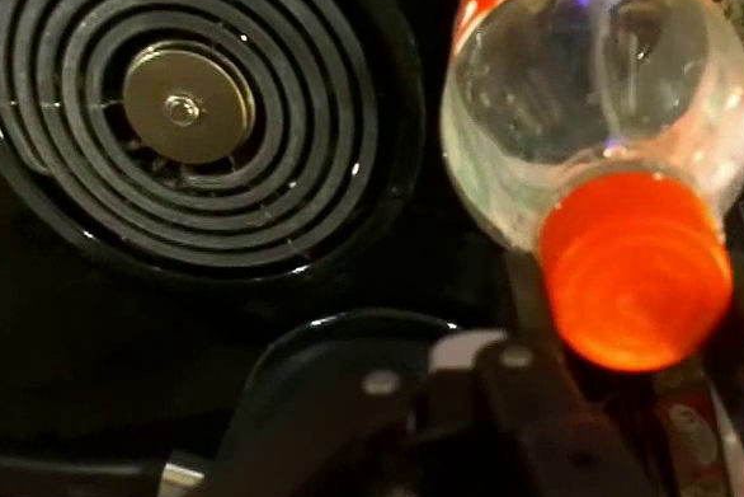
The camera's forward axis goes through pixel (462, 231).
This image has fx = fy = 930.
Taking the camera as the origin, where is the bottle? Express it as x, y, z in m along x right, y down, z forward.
[0.026, -0.029, 0.177]
